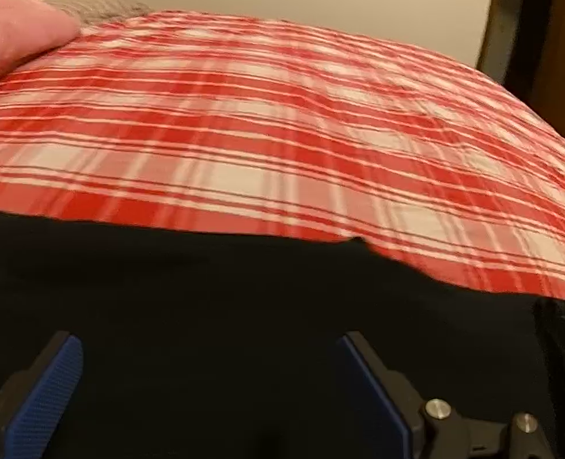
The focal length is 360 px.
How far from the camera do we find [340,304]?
187 mm

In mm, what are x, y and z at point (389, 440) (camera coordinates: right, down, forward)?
(29, 50, 73)

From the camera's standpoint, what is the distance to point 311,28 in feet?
3.87

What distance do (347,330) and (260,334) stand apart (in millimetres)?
46

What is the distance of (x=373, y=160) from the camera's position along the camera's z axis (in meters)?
0.37

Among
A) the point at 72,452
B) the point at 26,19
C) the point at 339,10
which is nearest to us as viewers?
the point at 72,452

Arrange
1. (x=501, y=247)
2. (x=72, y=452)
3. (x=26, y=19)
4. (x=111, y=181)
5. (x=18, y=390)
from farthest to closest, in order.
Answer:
(x=26, y=19)
(x=501, y=247)
(x=111, y=181)
(x=72, y=452)
(x=18, y=390)

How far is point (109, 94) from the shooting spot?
40.4 cm

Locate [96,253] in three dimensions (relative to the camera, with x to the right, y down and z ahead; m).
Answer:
(-0.100, 0.013, 0.171)

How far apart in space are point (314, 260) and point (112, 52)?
24.72 inches

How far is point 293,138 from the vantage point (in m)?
0.36

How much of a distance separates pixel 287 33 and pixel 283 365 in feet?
3.38

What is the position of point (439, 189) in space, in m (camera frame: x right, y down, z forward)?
(0.173, -0.044, 0.356)

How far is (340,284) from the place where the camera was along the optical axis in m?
0.19

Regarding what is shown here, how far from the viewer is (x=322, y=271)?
197 mm

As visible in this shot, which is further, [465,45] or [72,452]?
[465,45]

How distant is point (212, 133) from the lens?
1.119 feet

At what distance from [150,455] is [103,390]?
0.04 meters

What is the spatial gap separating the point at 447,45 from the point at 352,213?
243.6 cm

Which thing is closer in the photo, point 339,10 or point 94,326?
point 94,326

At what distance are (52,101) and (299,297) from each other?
0.42m

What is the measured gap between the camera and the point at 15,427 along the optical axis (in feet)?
0.17
